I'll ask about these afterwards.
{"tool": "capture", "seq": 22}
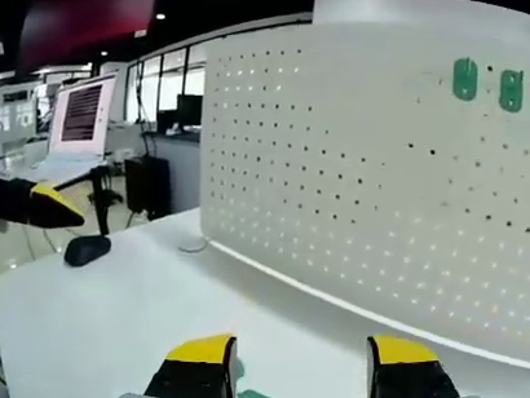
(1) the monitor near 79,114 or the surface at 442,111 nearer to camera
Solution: The surface at 442,111.
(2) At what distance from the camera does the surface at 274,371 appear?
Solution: 0.244 metres.
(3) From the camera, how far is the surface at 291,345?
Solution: 0.281 metres.
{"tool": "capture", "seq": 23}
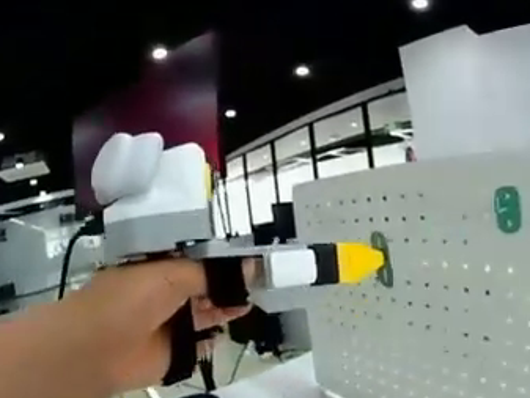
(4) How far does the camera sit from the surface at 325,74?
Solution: 3.988 metres.
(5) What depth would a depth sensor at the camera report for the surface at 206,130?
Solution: 0.689 metres.
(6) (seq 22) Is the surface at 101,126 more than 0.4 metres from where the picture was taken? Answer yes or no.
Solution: Yes.
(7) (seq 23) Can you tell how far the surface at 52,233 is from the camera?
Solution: 5.440 metres.
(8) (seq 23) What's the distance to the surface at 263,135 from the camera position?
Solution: 5.635 metres.
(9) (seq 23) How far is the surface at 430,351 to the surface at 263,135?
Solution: 5.460 metres.
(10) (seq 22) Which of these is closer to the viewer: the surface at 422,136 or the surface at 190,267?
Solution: The surface at 422,136.
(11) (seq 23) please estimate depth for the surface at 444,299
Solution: 0.313 metres.
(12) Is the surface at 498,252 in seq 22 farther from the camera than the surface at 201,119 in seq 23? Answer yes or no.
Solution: No.
